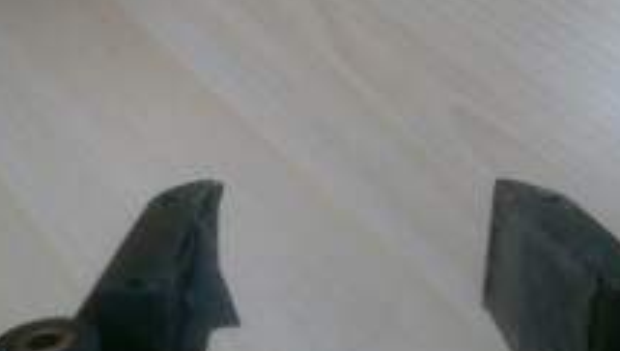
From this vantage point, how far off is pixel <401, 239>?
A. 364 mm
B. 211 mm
B. 211 mm
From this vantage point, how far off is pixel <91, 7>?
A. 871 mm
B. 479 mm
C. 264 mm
C. 264 mm
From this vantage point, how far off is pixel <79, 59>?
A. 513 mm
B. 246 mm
B. 246 mm
